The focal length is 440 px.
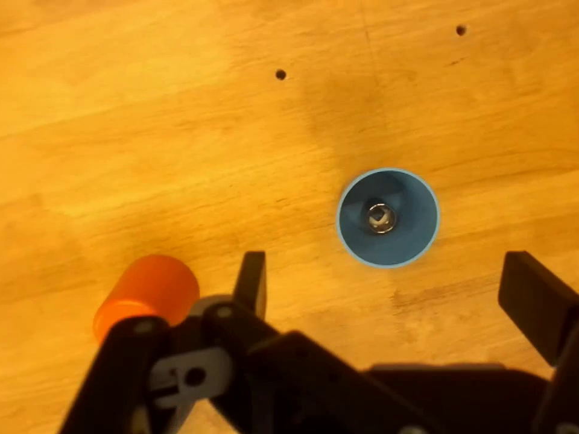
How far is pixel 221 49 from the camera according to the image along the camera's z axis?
386 mm

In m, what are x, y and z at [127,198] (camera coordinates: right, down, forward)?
(-0.151, -0.017, 0.420)

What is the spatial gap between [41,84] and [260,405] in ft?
1.319

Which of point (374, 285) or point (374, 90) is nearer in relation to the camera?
point (374, 90)

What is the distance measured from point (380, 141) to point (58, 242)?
31.8cm

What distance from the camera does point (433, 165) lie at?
0.400m

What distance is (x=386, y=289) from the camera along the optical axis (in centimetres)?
42.7

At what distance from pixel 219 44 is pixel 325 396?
14.26 inches

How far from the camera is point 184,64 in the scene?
1.282 feet

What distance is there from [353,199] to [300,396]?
1.085ft

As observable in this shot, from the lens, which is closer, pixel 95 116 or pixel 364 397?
pixel 364 397

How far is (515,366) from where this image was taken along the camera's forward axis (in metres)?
0.439

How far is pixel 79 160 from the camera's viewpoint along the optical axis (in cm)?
41.4

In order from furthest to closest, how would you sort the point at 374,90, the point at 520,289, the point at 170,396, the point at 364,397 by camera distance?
the point at 374,90 > the point at 520,289 > the point at 170,396 > the point at 364,397

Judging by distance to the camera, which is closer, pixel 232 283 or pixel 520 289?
pixel 520 289

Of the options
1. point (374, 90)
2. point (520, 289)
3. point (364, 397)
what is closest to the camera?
point (364, 397)

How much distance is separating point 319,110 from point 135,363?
1.082ft

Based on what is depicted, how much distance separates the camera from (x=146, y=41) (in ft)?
1.273

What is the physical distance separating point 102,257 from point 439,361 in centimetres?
34.8

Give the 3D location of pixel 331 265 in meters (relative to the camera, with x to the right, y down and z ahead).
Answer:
(0.041, 0.047, 0.425)

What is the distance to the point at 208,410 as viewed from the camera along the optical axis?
459 mm

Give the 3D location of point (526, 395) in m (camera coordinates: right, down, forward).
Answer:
(0.047, 0.036, 0.086)

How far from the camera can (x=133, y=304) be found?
34.4cm
